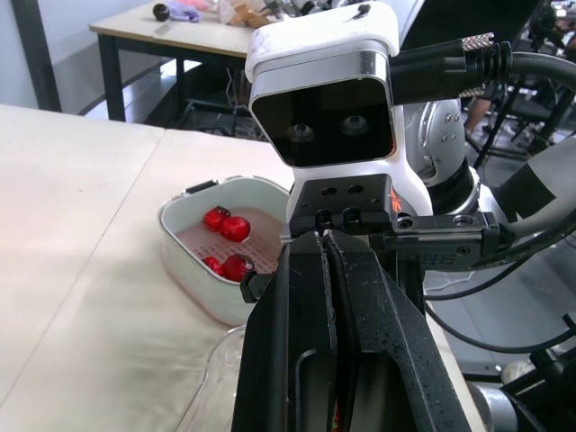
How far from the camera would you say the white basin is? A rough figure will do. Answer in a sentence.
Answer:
In camera coordinates, the white basin has a depth of 12 in.
